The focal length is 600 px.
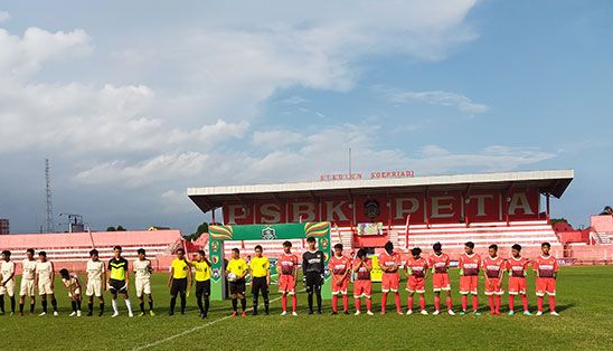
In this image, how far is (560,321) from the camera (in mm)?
13463

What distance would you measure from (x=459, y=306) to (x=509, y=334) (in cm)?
538

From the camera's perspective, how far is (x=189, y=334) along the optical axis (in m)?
12.3

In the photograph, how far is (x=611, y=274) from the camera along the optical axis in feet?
107

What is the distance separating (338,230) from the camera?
50709 mm

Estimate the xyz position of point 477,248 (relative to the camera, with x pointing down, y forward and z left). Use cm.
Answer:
(569, 4740, -1318)

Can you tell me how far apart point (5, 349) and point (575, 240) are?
178ft

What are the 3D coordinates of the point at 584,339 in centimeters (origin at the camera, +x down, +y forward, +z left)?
(293, 1100, -496)

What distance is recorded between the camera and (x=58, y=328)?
13761 mm

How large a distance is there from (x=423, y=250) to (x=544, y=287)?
112ft

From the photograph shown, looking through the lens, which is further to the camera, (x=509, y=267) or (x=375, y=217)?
(x=375, y=217)

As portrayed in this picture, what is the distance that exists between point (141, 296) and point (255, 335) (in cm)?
576

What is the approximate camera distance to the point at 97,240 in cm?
5698

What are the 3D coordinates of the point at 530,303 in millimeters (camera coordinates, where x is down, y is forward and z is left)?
(3687, 17636, -6433)

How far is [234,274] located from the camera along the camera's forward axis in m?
15.5

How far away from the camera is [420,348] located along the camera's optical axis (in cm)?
1019

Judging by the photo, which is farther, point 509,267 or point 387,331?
point 509,267

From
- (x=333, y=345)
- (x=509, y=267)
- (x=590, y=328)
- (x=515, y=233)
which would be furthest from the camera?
(x=515, y=233)

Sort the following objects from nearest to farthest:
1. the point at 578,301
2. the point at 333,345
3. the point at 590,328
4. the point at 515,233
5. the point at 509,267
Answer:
the point at 333,345, the point at 590,328, the point at 509,267, the point at 578,301, the point at 515,233

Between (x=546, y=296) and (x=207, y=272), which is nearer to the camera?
(x=207, y=272)

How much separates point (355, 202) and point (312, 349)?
4692 centimetres

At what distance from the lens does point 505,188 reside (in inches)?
2154

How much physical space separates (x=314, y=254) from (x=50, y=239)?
48917 mm
